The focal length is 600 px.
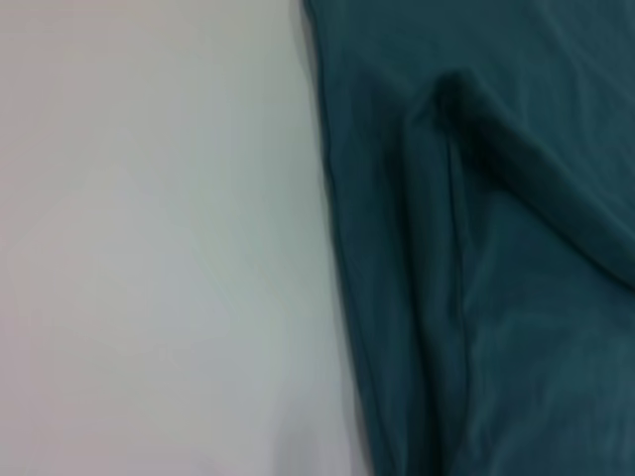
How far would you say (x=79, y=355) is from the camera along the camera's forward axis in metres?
0.193

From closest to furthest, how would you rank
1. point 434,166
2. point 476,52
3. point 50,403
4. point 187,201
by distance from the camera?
point 50,403 → point 187,201 → point 434,166 → point 476,52

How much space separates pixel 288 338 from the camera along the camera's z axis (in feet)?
0.760

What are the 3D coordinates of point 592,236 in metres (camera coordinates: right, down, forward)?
(0.149, -0.002, 0.323)

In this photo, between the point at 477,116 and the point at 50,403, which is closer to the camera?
the point at 50,403

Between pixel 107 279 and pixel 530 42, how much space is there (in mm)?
327

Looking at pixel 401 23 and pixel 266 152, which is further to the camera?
pixel 401 23

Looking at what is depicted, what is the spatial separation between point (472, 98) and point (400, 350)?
0.406 feet

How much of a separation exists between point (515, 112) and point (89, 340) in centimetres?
27.9

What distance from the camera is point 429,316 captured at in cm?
26.6

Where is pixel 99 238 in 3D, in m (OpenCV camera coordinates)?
(-0.073, -0.001, 0.211)

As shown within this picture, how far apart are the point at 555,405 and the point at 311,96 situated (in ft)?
0.600

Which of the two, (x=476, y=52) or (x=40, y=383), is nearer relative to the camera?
(x=40, y=383)

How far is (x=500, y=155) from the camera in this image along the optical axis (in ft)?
0.993

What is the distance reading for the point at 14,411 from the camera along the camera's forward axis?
0.179m

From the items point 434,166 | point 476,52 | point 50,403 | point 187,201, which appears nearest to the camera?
point 50,403

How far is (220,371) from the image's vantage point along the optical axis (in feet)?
0.701

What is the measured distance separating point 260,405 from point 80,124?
0.122 m

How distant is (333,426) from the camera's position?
22.7 cm

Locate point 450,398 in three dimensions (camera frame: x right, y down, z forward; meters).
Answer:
(0.058, 0.066, 0.252)

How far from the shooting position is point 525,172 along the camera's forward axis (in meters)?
0.305

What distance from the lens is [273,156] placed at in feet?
0.864

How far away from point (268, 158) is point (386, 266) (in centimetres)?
7.1
